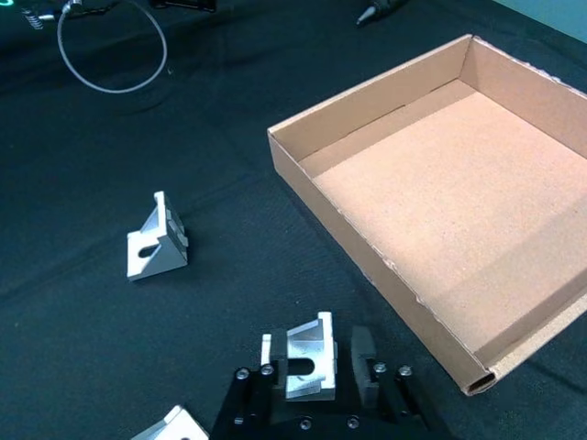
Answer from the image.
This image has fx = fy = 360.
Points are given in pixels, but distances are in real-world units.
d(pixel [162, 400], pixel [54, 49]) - 428mm
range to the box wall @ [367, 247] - 204mm
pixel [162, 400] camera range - 196mm
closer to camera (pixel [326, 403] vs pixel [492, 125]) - pixel [326, 403]
